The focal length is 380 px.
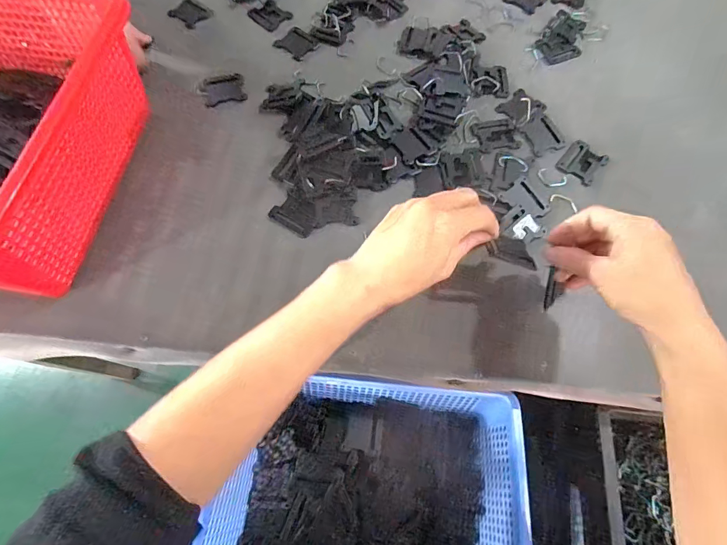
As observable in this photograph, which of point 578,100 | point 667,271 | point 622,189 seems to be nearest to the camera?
point 667,271

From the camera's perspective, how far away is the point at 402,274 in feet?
0.895

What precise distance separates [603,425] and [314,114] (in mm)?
463

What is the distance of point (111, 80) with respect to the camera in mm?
374

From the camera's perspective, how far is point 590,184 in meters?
0.439

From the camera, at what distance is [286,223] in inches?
16.30

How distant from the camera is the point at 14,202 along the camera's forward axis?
28.8cm

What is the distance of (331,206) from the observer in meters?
0.415

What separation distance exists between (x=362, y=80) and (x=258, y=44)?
155mm

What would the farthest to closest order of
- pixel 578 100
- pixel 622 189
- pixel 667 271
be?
pixel 578 100
pixel 622 189
pixel 667 271

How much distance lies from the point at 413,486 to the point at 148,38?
0.661 m

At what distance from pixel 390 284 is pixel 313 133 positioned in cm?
24.2

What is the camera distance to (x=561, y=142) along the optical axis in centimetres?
46.0

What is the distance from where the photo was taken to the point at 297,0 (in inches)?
21.99

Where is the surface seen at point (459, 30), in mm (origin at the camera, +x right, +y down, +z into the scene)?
(132, -332, 527)

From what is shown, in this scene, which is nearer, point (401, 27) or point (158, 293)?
point (158, 293)

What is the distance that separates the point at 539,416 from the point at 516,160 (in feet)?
1.104

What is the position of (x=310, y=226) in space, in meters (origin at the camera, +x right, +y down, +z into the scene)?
(-0.058, -0.050, 0.414)

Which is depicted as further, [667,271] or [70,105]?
[70,105]

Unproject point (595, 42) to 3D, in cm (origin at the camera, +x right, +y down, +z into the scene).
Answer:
(31.9, -31.6, 52.8)

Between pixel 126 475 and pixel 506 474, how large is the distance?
33.4 cm

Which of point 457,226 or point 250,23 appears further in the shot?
point 250,23

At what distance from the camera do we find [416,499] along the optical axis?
41.1 centimetres
